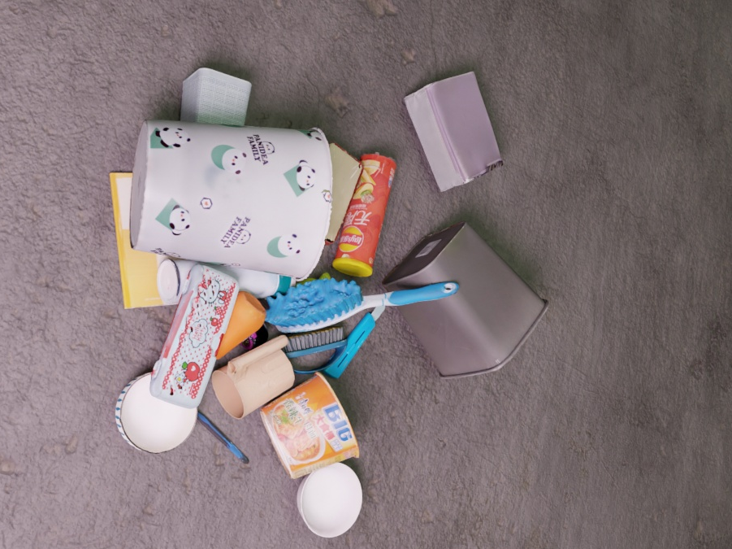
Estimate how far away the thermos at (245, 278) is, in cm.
116.7
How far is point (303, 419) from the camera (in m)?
1.119
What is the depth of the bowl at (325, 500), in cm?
122.6
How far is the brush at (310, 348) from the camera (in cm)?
124.6
